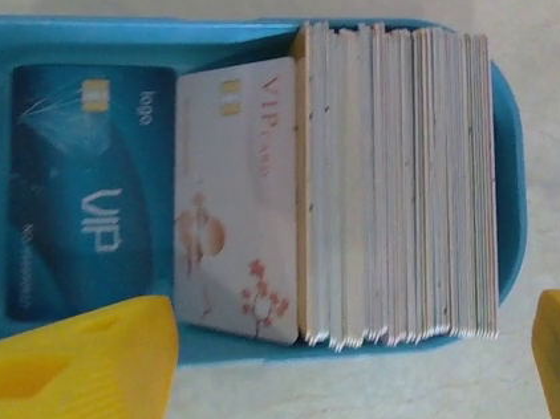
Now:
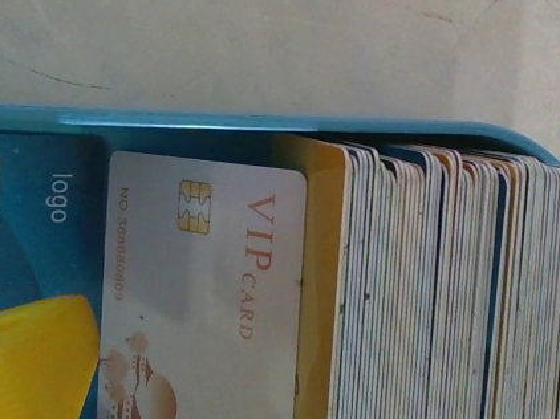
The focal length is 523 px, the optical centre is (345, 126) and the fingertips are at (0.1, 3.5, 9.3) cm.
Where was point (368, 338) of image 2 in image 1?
[330, 137]
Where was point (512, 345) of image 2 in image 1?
[433, 146]
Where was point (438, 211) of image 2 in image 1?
[370, 56]
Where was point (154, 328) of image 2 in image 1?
[208, 186]
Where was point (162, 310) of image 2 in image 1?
[212, 173]
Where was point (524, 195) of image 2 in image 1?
[430, 47]
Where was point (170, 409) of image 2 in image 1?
[220, 239]
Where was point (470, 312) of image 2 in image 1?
[399, 121]
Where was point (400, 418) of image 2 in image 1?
[356, 191]
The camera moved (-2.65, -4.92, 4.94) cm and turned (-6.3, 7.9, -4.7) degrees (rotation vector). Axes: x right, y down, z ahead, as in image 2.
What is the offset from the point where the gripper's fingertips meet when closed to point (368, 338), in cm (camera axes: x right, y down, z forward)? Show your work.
Same point in image 1: (330, 137)
Lens distortion: small
With the camera's turn undone = (330, 137) rotated by (6.3, -7.9, 4.7) degrees = (258, 75)
Disparity in y = 75 - 338 = -263 px
Pixels from centre = 75 - 126 = -51 px
Depth = (focal length × move down - pixels from centre × move ahead) / disparity = (523 × (-4.92) - (-51) × 4.94) / (-263) = (-2573.16 - (-251.94)) / (-263) = -2321.22 / (-263) = 8.8 cm
Right of the camera = (x - centre x) × depth / focal length = (368 - 345) × 8.8 / 523 = 0.4 cm
Down from the camera = (y - centre y) × depth / focal length = (338 - 126) × 8.8 / 523 = 3.6 cm
Offset = (right, down, depth) - fingertips = (0.4, 3.6, 8.8) - (0.1, 3.5, 9.3) = (0.3, 0.1, -0.5) cm
Would closing now pinch that exact spot? yes
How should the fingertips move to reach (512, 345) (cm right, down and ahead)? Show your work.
Same point in image 1: (433, 146)
Lens distortion: small
With the camera's turn undone = (433, 146) rotated by (6.3, -7.9, 4.7) degrees = (361, 93)
Disparity in y = 93 - 345 = -252 px
Pixels from centre = 93 - 126 = -33 px
Depth = (focal length × move down - pixels from centre × move ahead) / disparity = (523 × (-4.92) - (-33) × 4.94) / (-252) = (-2573.16 - (-163.02)) / (-252) = -2410.14 / (-252) = 9.6 cm
Right of the camera = (x - centre x) × depth / focal length = (512 - 345) × 9.6 / 523 = 3.1 cm
Down from the camera = (y - centre y) × depth / focal length = (345 - 126) × 9.6 / 523 = 4.0 cm
Offset = (right, down, depth) - fingertips = (3.1, 4.0, 9.6) - (0.1, 3.5, 9.3) = (3.0, 0.5, 0.3) cm
Would closing now pinch that exact spot? maybe
